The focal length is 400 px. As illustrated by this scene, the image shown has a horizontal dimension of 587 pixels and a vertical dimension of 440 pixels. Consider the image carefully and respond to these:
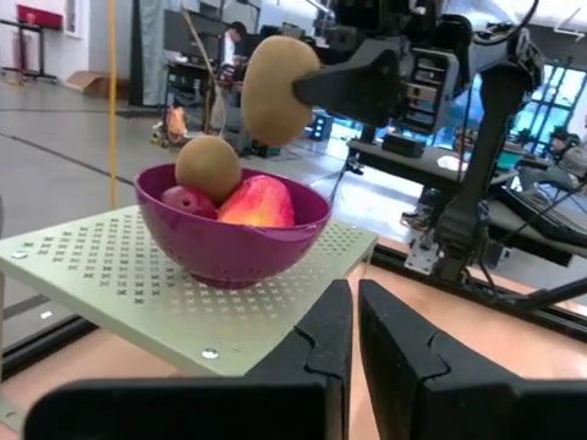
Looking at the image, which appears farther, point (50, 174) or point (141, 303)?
point (50, 174)

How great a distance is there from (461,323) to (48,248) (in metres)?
0.585

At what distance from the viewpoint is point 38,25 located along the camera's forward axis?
19.485 feet

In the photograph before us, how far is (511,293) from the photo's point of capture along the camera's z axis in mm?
735

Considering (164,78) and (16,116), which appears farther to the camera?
(164,78)

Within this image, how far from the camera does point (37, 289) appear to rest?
0.917ft

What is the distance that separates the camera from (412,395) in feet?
0.201

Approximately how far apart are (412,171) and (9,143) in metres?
3.794

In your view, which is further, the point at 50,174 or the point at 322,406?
the point at 50,174

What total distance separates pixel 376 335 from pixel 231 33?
5282 mm

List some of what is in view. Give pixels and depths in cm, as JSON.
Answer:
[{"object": "stand", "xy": [105, 275], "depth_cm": 29.5}]

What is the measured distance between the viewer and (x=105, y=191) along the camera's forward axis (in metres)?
3.075

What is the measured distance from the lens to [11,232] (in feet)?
7.341

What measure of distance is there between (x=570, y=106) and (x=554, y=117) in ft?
0.699

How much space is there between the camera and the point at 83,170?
337.1 centimetres

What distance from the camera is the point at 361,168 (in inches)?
55.12

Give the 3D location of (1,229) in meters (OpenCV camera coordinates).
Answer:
(-1.611, 0.051, 2.263)

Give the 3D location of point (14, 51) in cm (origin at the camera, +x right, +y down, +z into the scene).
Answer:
(-407.1, -245.7, 598.5)
